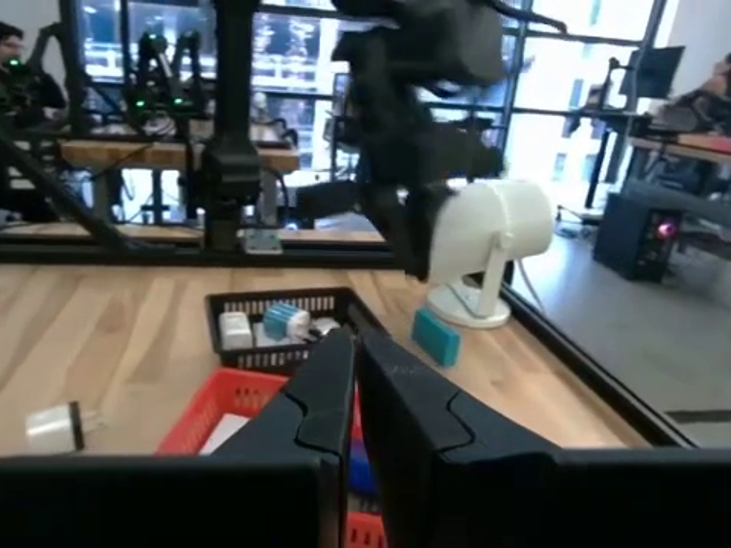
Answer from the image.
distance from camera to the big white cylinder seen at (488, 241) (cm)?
56.1 centimetres

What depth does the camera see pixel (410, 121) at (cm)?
41.1 centimetres

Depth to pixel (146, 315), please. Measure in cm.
53.3 centimetres

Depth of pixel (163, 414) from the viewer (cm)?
39.0 centimetres

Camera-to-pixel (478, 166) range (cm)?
44.1 centimetres

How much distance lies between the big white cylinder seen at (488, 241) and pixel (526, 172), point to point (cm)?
434.1 centimetres

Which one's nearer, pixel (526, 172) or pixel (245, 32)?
pixel (245, 32)

